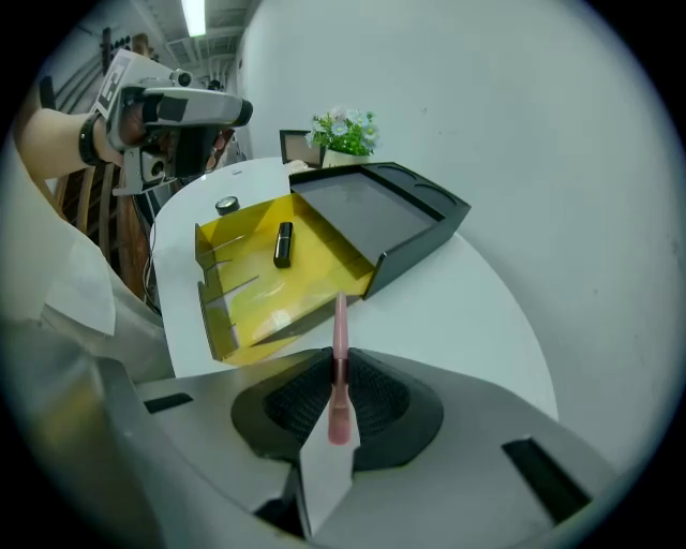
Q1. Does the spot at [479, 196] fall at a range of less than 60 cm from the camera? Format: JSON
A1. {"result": true}

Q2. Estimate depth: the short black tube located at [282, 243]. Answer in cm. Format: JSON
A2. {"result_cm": 20.4}

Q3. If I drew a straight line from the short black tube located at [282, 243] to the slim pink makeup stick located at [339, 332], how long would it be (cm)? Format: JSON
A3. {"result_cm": 14.0}

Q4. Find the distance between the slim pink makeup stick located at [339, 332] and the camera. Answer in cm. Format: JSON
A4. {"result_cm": 12.2}

